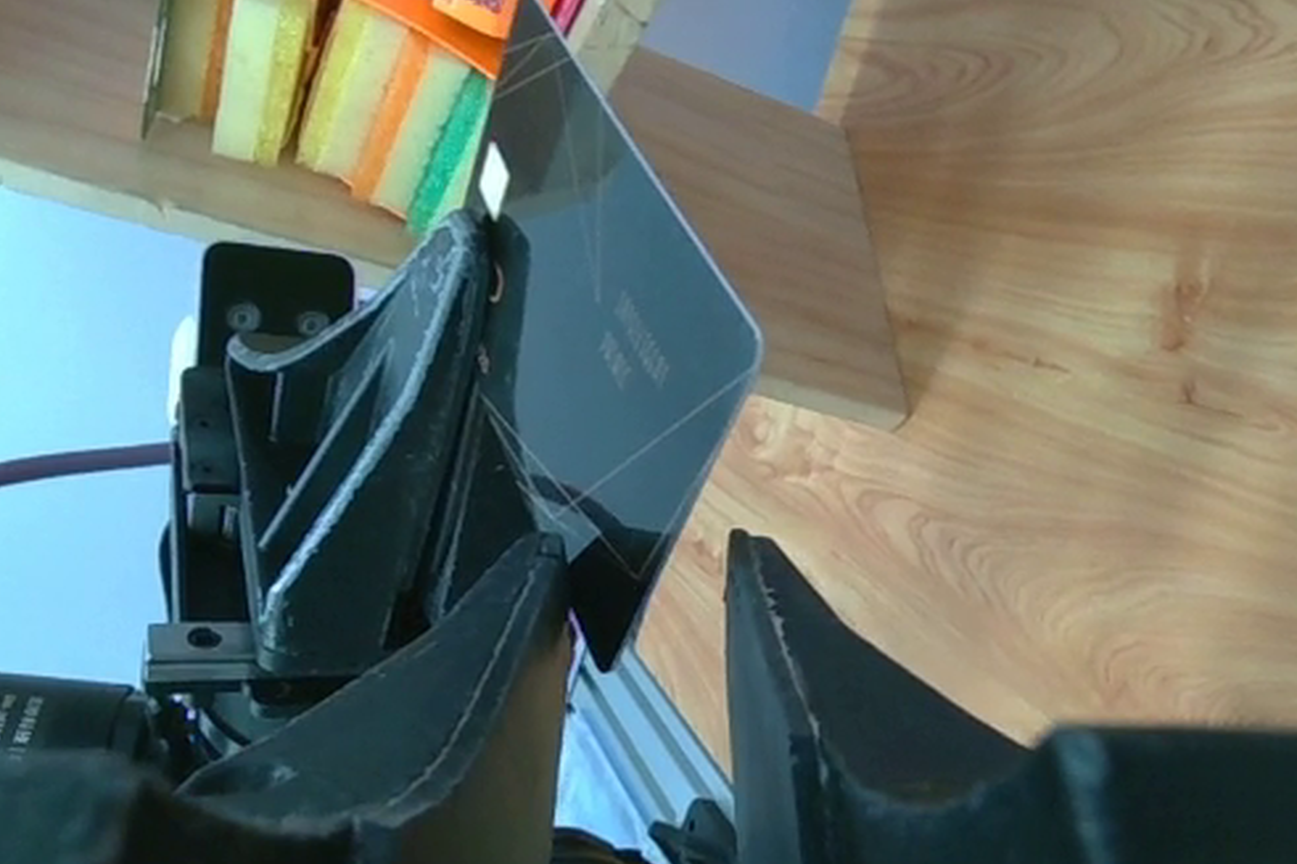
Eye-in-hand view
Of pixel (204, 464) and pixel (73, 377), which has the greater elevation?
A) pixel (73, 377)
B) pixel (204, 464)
A)
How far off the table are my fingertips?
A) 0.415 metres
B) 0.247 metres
B)
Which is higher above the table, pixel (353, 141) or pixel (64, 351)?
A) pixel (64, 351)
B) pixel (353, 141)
A)
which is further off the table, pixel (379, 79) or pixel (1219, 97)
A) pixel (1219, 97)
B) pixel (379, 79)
B)
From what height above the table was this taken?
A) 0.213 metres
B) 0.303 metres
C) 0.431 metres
B)
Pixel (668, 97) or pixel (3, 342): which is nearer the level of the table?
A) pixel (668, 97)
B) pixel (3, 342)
A)
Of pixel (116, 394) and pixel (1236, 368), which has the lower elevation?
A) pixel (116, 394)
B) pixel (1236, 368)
B)
